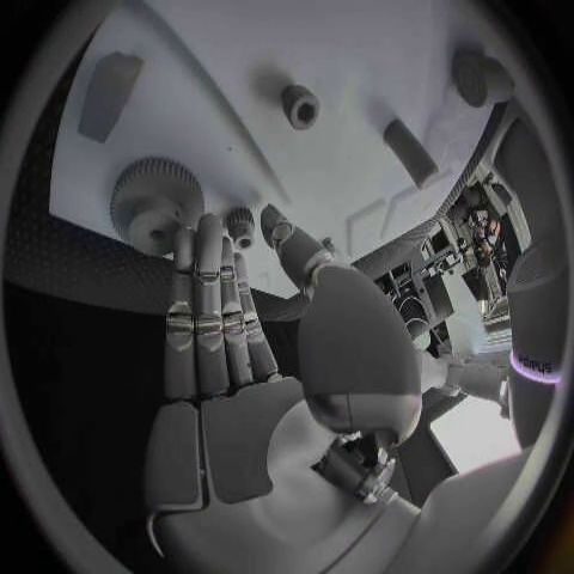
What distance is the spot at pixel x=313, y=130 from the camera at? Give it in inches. The spot at pixel x=313, y=130 has a depth from the camera of 2.7 inches.
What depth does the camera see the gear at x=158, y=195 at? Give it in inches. The photo places the gear at x=158, y=195 at a depth of 2.5 inches.
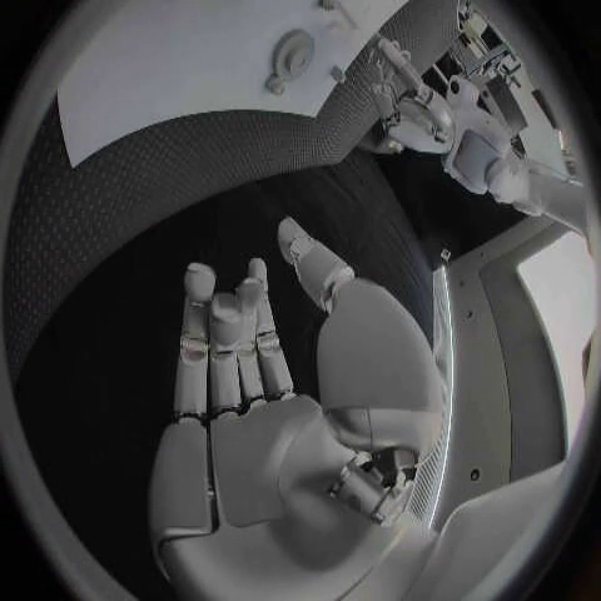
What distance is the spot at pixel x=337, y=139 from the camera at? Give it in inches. The spot at pixel x=337, y=139 has a depth from the camera of 17.5 inches.
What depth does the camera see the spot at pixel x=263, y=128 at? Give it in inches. The photo places the spot at pixel x=263, y=128 at a depth of 8.8 inches.
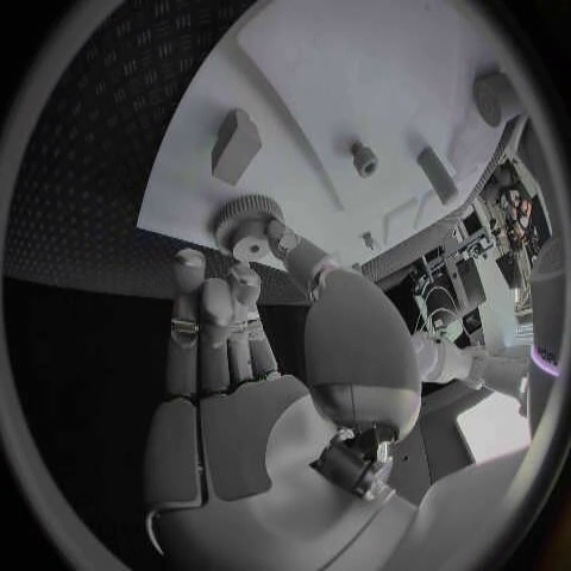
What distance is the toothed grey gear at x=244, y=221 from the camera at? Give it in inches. The toothed grey gear at x=244, y=221 has a depth from the camera of 4.6 inches.
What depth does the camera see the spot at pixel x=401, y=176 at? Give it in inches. The photo places the spot at pixel x=401, y=176 at a depth of 4.2 inches.
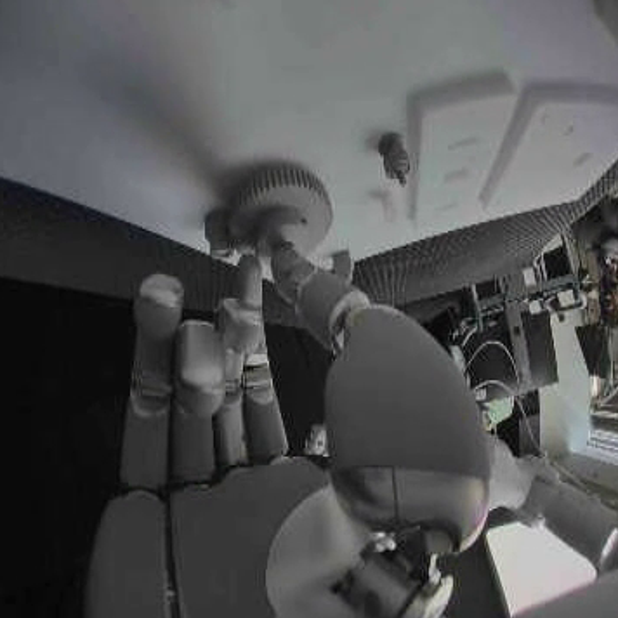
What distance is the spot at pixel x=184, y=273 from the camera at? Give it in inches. The spot at pixel x=184, y=273 has a depth from the camera of 8.3 inches.
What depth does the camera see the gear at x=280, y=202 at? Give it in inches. The photo places the gear at x=280, y=202 at a depth of 4.7 inches.
